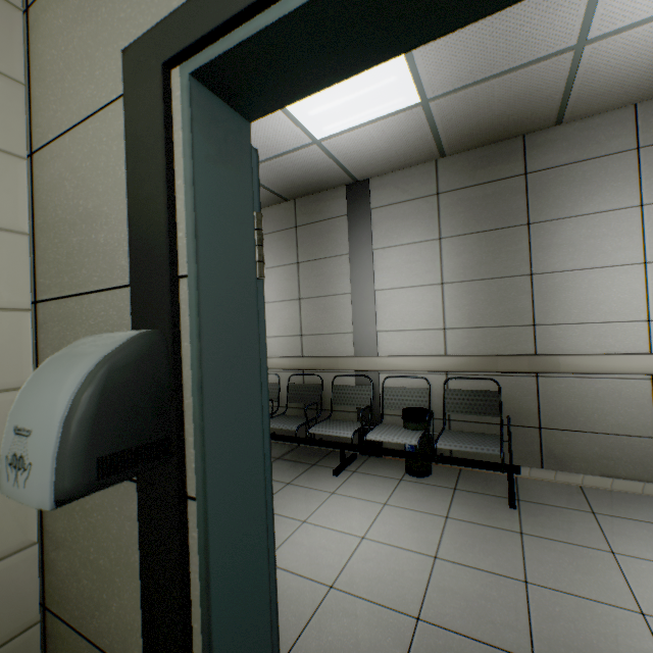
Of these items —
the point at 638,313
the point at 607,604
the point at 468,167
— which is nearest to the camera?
the point at 607,604

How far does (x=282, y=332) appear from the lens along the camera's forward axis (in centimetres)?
452

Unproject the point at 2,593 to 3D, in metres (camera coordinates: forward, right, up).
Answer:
(0.98, -0.97, -0.80)

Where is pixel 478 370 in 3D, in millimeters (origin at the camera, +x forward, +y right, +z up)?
(3309, 1535, -450)

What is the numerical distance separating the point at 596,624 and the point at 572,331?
219 centimetres

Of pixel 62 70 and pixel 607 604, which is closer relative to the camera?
pixel 62 70

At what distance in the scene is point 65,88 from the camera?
0.97 meters

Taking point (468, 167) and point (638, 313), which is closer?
point (638, 313)

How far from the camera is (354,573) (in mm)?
2000

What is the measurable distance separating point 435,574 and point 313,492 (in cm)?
134

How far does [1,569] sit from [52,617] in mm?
220

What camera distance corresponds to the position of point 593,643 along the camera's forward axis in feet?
4.92

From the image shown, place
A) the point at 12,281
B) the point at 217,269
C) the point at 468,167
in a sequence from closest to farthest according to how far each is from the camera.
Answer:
1. the point at 217,269
2. the point at 12,281
3. the point at 468,167

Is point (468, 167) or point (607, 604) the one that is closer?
point (607, 604)

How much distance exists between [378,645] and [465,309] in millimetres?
2789

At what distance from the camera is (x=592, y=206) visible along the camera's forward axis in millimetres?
2914

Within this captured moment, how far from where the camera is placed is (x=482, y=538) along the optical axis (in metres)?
2.28

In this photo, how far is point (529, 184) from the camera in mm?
3139

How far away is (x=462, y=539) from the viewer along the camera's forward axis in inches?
89.7

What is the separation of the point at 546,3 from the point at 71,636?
3515mm

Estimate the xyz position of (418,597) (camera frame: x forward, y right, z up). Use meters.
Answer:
(1.80, 0.51, -1.50)

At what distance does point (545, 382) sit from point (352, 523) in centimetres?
219

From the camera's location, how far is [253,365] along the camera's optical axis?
85 centimetres
